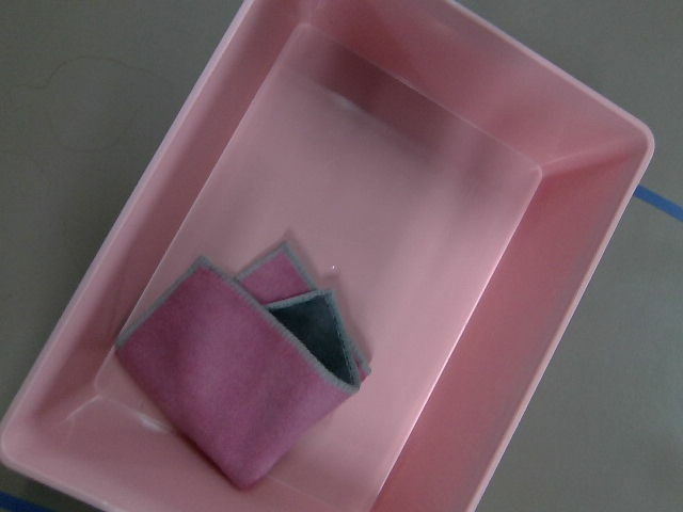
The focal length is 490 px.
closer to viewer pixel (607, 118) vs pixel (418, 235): Pixel (607, 118).
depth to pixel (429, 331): 37.7 centimetres.
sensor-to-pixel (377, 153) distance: 37.0 centimetres.
